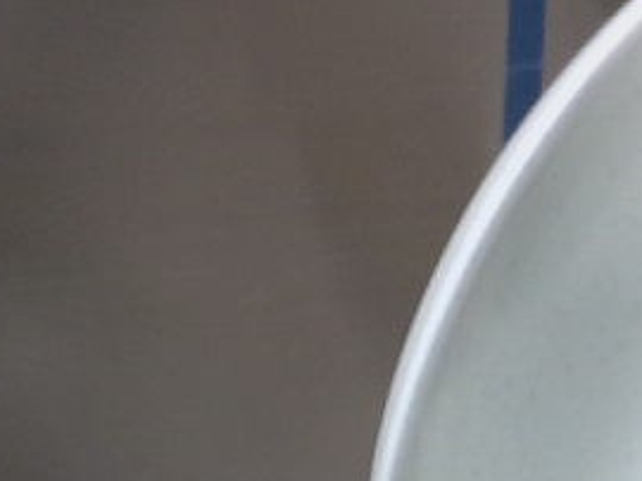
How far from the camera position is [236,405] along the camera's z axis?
0.258m

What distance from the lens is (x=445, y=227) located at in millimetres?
268

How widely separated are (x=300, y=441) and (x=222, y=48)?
3.70 inches

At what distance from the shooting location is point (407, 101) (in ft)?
0.848

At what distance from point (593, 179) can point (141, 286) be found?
12.1cm

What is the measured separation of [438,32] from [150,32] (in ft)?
0.217

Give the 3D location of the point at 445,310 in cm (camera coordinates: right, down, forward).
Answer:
(1.6, 0.9, 14.3)

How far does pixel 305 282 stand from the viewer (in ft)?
0.847

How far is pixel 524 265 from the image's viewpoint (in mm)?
153

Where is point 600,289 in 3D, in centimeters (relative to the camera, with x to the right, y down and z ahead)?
(4.0, 0.7, 16.2)

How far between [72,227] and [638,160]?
5.01 inches

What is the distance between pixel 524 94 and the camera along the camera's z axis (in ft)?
0.880

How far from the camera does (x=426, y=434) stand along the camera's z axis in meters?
0.153

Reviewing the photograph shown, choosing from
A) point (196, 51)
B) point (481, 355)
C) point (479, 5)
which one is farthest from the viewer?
point (479, 5)

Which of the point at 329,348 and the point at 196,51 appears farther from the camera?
the point at 329,348

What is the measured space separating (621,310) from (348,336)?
107mm

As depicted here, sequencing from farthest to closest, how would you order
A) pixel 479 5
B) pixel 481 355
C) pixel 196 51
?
pixel 479 5, pixel 196 51, pixel 481 355

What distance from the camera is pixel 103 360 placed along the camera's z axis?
0.245 m

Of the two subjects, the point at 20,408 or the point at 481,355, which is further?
the point at 20,408

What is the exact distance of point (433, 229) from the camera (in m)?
0.267

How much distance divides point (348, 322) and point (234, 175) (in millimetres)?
46

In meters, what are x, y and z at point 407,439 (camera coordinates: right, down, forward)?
(0.011, 0.026, 0.145)
